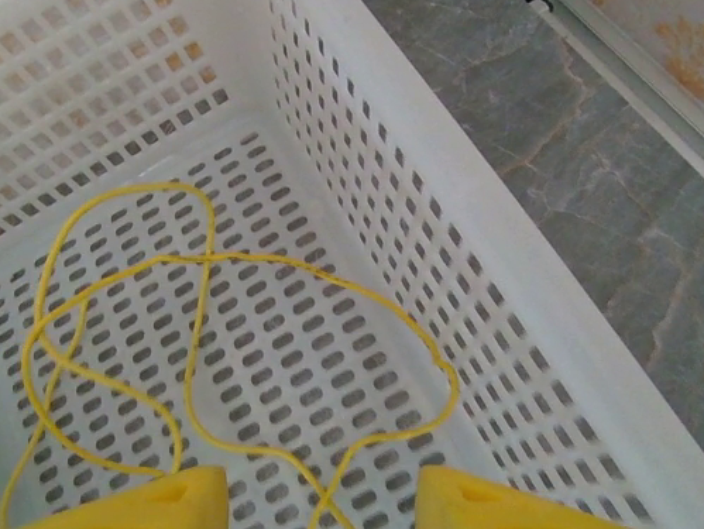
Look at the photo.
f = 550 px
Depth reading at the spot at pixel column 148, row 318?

26.0 centimeters

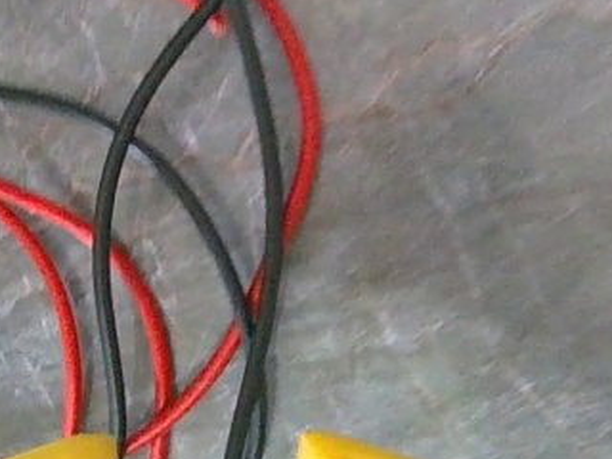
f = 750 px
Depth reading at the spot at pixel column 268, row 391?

14.5 centimeters

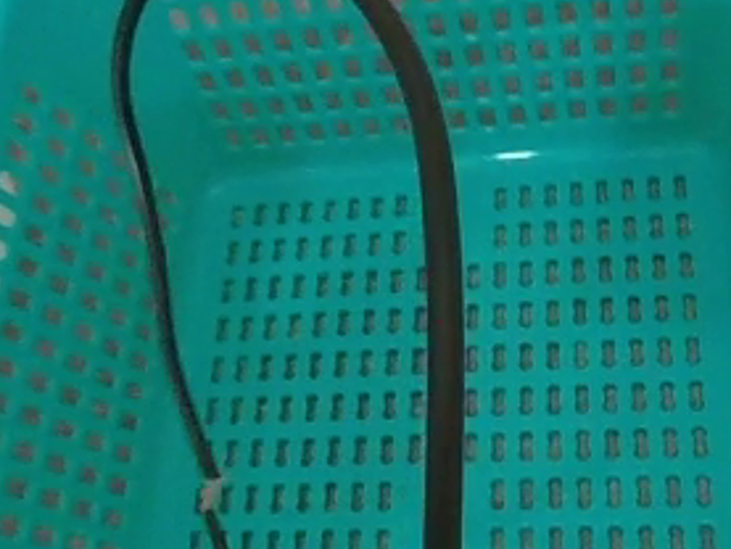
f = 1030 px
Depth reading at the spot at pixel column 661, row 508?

30.4 centimeters

